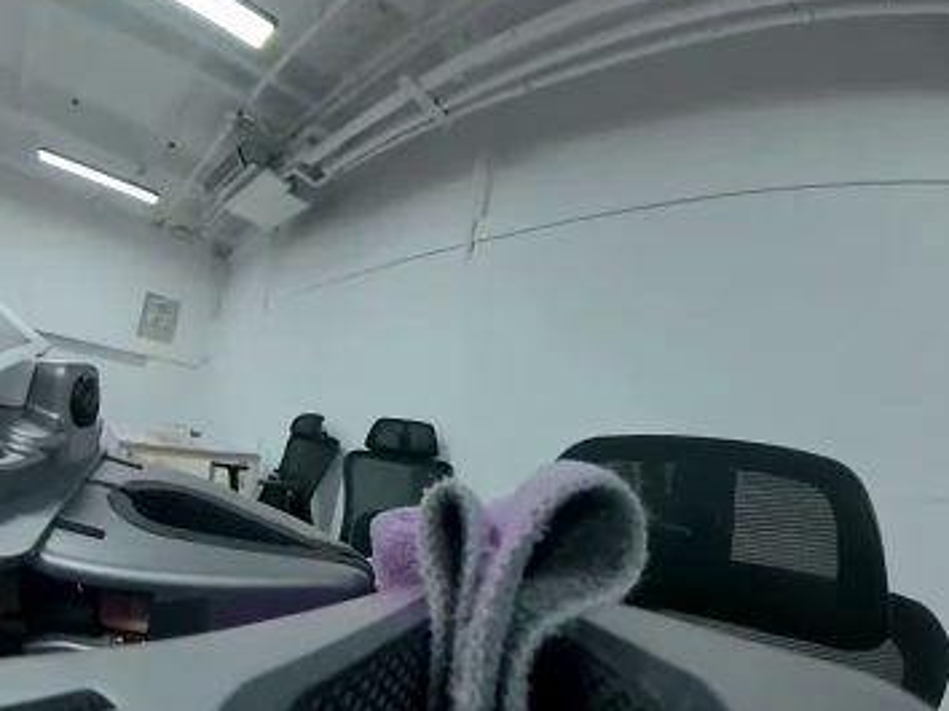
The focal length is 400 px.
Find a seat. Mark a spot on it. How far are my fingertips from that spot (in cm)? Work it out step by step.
Where the fingertips would meet: pixel (472, 580), depth ≈ 10.7 cm
Seat: pixel (400, 462), depth ≈ 185.1 cm
Forward = object depth − fingertip depth = 185.1 − 10.7 = 174.4 cm
Right of the fingertips ≈ -44.6 cm
Down from the fingertips ≈ 28.9 cm
Total distance = √(forward² + right² + down²) = √(174.4² + (-44.6)² + 28.9²) = 182.3 cm
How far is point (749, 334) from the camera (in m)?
1.230
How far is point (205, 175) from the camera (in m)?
2.788
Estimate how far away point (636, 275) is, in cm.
150.7
